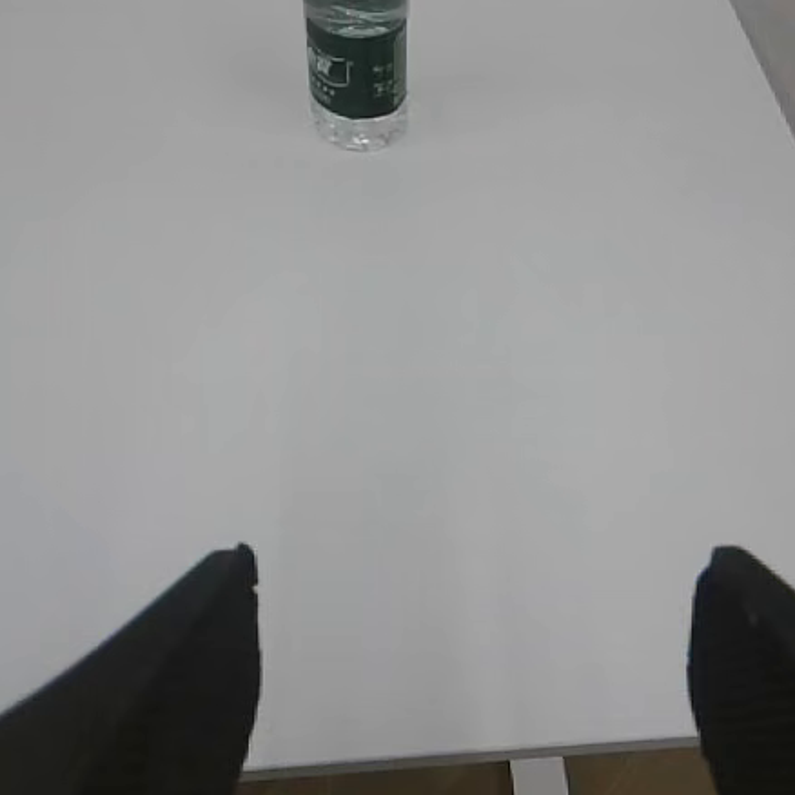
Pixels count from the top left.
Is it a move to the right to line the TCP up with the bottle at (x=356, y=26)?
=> No
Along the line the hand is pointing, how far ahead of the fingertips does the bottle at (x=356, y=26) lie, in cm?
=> 43.3
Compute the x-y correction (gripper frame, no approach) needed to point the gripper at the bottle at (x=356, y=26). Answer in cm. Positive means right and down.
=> -5.4, -5.3
